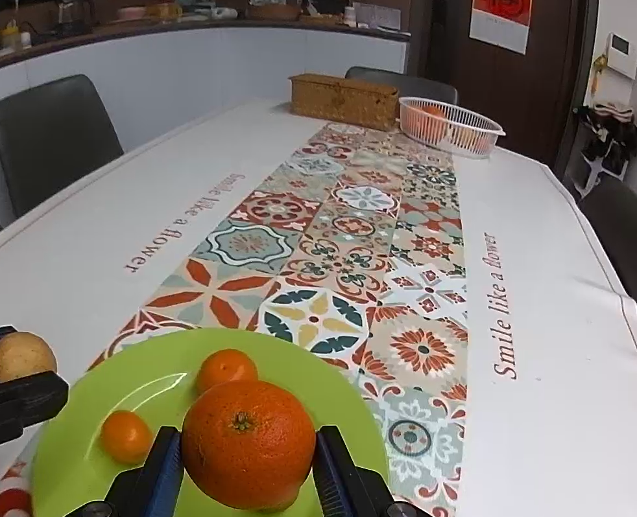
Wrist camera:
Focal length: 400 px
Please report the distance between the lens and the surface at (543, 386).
approximately 31.6 cm
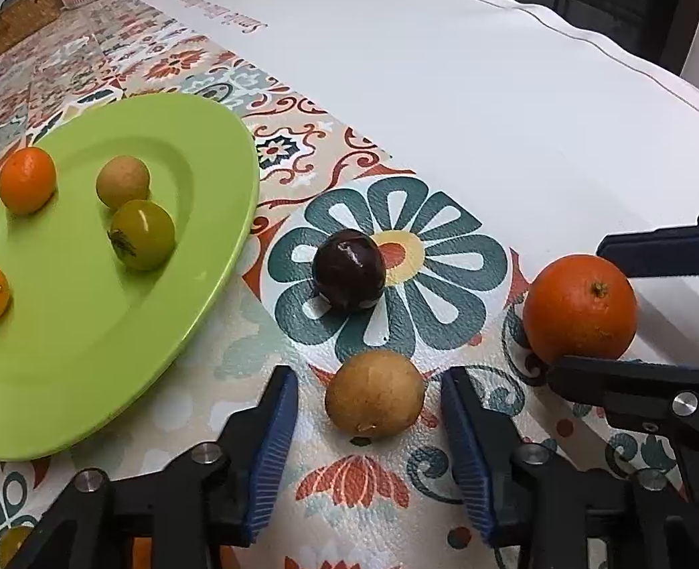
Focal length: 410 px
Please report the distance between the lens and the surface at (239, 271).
approximately 16.6 cm
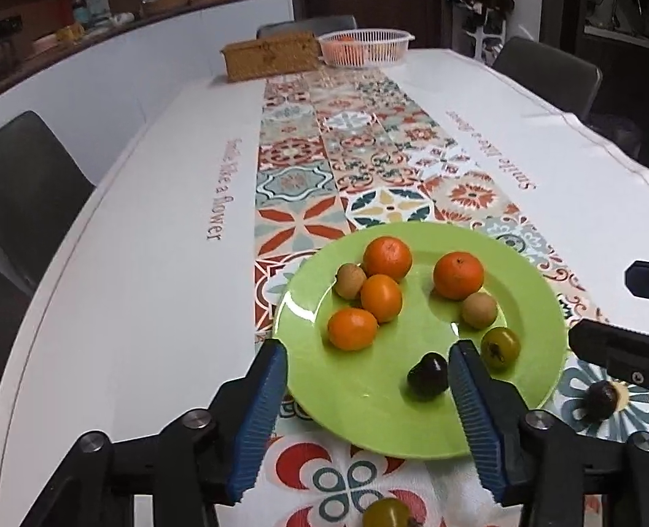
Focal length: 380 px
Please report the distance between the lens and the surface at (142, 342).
approximately 31.0 cm
